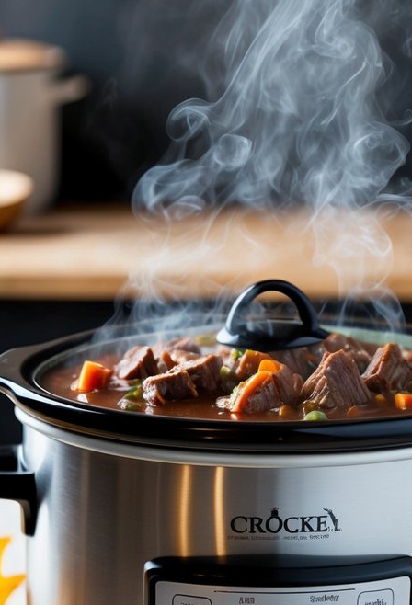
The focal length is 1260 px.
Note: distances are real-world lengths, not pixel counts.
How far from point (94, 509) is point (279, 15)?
250 cm

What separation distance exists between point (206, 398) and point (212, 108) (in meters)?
2.50

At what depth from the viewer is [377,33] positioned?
3225 millimetres

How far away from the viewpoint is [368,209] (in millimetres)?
3321

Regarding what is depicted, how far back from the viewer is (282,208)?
326 cm

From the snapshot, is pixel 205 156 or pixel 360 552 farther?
pixel 205 156

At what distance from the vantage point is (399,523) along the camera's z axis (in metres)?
0.89

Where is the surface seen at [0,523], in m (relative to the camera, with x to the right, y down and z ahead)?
(-0.22, 0.24, 1.36)

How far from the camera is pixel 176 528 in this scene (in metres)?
0.89

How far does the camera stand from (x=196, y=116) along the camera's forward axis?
3.37m

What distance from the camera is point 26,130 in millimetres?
3005

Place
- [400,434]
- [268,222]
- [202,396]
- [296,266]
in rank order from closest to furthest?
[400,434], [202,396], [296,266], [268,222]

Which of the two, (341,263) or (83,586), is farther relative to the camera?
(341,263)

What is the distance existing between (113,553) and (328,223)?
2.29 m

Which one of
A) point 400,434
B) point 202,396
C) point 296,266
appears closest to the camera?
point 400,434

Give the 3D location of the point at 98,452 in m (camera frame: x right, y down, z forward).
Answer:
(-0.08, 0.11, 0.91)

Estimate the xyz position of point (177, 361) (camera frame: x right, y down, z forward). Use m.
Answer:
(-0.03, 0.05, 1.09)

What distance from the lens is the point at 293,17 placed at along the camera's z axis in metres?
3.22

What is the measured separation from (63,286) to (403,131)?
1.17 metres

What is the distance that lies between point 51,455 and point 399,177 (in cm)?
246

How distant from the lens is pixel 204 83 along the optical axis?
329 centimetres

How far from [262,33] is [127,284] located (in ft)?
3.37

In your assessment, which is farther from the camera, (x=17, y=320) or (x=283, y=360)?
(x=17, y=320)
